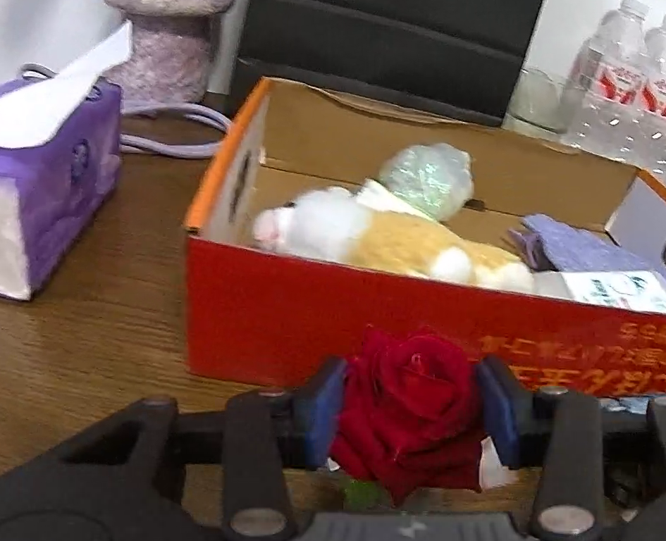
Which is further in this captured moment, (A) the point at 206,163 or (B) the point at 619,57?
(B) the point at 619,57

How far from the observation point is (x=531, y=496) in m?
0.19

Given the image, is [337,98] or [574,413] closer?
[574,413]

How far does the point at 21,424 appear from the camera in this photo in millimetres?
178

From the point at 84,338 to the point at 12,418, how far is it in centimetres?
5.6

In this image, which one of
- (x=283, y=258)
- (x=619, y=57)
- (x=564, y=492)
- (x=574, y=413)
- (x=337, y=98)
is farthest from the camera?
(x=619, y=57)

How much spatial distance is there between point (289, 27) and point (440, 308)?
0.33 m

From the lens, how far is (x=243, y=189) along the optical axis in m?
0.31

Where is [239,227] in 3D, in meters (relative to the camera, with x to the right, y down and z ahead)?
(-0.055, -0.025, 0.306)

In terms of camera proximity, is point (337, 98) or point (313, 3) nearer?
point (337, 98)

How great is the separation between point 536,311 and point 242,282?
4.47 inches

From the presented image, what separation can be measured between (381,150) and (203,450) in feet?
1.09

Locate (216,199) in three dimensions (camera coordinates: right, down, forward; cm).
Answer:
(-4.9, -2.9, 21.5)

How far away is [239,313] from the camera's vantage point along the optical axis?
19.9 cm

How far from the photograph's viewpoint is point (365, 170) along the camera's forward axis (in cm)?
40.7

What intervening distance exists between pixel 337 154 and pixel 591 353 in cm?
25.2

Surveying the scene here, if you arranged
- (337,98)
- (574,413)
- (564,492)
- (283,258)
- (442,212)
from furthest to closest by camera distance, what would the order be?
1. (337,98)
2. (442,212)
3. (283,258)
4. (574,413)
5. (564,492)

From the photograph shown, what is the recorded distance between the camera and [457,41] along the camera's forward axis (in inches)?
16.88

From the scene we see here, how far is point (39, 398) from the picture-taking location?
19.2cm

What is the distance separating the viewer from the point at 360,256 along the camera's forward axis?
0.22 meters

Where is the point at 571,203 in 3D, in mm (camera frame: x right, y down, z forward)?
(206, -58, 422)

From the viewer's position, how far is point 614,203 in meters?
0.42

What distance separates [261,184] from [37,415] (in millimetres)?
241
